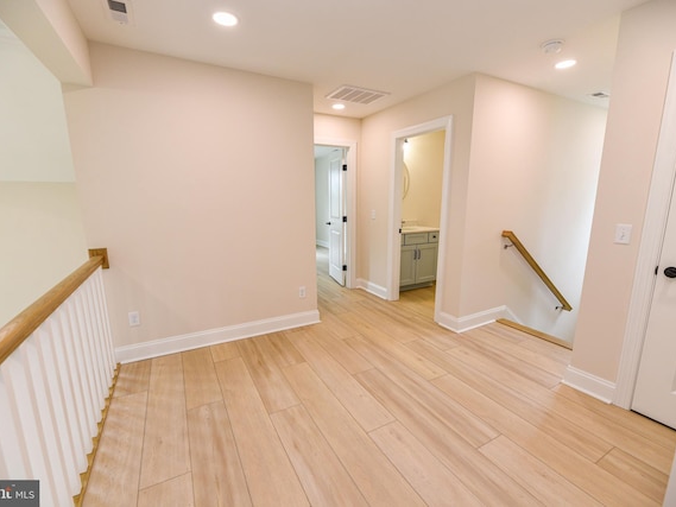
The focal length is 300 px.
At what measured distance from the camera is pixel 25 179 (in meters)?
2.78

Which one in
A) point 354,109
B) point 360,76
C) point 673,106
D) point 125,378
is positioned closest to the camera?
point 673,106

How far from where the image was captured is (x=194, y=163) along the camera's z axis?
2573 mm

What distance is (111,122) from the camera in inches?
89.4

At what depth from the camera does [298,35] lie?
211 cm

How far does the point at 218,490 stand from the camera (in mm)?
1428

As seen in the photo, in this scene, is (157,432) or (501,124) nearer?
(157,432)

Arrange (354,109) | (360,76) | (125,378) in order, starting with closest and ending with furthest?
(125,378), (360,76), (354,109)

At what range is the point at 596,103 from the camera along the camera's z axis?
364cm

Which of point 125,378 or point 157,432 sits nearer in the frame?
point 157,432

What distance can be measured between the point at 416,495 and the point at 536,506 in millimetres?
522

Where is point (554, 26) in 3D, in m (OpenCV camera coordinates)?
(1.44, -1.51, 2.01)

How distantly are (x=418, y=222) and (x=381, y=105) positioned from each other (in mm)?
1969

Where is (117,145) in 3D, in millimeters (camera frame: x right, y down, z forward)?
(-1695, -830, 2305)

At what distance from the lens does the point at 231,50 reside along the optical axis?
7.60ft

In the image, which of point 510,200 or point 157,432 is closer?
point 157,432

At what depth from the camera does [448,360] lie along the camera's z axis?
8.48 ft

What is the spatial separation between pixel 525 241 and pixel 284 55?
10.2 ft

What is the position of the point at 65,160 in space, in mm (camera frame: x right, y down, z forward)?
(-2522, -860, 2786)

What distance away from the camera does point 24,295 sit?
302 centimetres

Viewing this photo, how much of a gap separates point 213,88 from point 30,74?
1.43 meters

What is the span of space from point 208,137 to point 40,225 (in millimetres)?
1928

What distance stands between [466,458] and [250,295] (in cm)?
219
